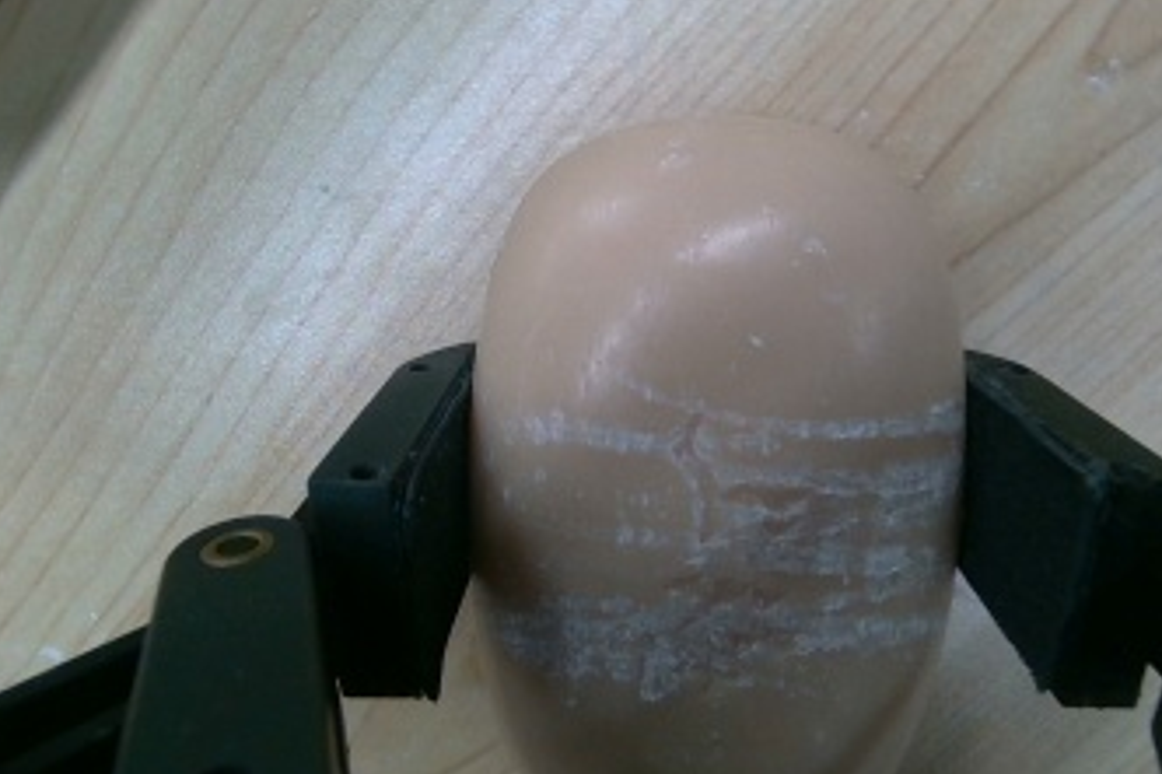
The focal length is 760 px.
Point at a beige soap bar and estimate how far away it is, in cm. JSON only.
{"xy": [719, 379], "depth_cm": 6.7}
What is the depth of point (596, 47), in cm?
9.4
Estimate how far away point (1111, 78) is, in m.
0.093
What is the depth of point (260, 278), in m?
0.101
